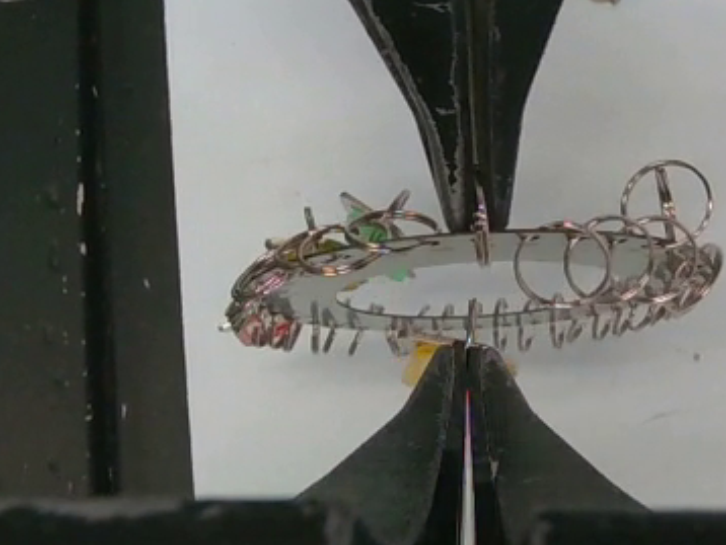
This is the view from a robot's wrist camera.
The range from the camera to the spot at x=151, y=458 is 0.38 m.
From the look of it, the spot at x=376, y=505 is 0.08 m from the camera.
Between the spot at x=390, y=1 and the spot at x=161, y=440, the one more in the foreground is the spot at x=390, y=1.
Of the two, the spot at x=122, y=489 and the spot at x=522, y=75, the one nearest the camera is the spot at x=522, y=75.
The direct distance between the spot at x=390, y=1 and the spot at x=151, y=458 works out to 0.29 m.
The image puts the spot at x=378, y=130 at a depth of 0.41 m.
